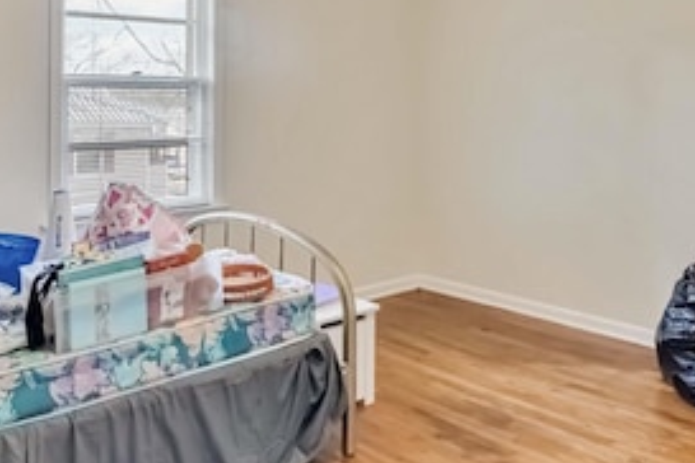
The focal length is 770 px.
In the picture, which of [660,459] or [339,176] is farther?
[339,176]

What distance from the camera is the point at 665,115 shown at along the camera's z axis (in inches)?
155

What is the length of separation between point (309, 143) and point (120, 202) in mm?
2093

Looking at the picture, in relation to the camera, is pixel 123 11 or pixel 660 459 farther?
pixel 123 11

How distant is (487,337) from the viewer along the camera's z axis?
14.2 ft

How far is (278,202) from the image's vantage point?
4.44 m

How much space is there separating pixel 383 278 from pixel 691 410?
215cm

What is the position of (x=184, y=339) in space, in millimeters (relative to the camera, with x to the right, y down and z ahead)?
(-510, 323, 2464)

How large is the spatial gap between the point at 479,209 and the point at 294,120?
1.35 m

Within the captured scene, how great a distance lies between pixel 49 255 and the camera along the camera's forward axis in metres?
2.81

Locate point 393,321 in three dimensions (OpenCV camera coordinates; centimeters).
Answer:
(26, 50, 458)

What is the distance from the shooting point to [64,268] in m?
2.23

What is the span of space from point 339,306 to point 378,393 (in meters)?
0.58

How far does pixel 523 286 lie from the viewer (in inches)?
187

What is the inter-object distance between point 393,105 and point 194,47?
4.91ft

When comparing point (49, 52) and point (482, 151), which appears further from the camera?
point (482, 151)

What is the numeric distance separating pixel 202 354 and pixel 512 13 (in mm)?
3009

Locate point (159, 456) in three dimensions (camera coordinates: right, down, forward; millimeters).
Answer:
(-566, 656, 2417)

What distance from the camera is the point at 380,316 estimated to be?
469 centimetres

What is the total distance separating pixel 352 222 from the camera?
15.9 feet

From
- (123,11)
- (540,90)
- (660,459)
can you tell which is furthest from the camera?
(540,90)

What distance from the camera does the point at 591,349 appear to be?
4.12 m

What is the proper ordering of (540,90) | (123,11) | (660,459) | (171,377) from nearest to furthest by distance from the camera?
(171,377) < (660,459) < (123,11) < (540,90)
